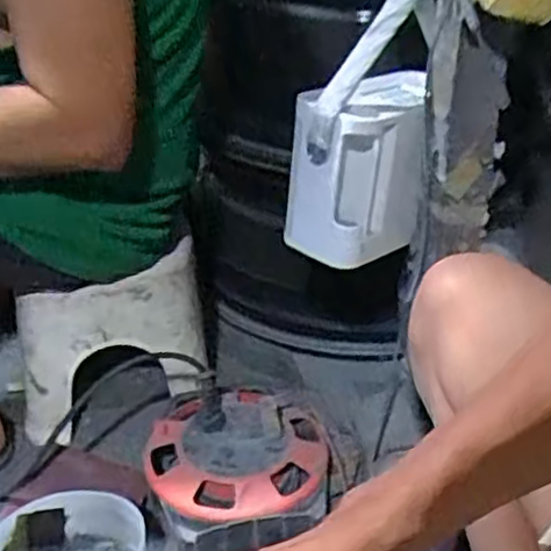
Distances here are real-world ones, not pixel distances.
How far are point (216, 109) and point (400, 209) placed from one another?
0.820 ft

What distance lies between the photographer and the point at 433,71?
2.333 feet

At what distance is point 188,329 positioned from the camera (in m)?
0.947

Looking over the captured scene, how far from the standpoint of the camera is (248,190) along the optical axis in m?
1.051

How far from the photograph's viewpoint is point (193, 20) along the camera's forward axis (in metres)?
0.755

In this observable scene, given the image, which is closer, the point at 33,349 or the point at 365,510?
the point at 365,510

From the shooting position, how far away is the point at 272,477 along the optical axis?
826mm

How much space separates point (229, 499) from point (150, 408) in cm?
26.1

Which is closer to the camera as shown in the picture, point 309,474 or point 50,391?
point 309,474

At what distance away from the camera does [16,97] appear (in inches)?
25.92

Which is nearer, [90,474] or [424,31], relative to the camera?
[424,31]

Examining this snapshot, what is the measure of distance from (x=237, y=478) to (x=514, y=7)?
0.518 meters

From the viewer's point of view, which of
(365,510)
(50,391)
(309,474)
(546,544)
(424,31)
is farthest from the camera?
(50,391)

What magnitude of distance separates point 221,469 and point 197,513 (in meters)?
0.054

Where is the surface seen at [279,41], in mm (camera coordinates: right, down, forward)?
(5, -256, 873)

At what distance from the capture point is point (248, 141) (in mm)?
987

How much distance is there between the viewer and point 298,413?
92.1 centimetres

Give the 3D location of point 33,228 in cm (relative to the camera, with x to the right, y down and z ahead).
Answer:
(-23.6, -4.5, 77.5)

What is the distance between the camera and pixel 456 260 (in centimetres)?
58.5

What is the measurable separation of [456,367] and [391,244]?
0.271 meters

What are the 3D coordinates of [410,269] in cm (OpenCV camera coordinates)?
(14.3, -0.7, 82.5)

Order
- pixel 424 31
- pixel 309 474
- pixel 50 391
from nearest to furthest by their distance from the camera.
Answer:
pixel 424 31 → pixel 309 474 → pixel 50 391

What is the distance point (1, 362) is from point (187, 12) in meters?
0.569
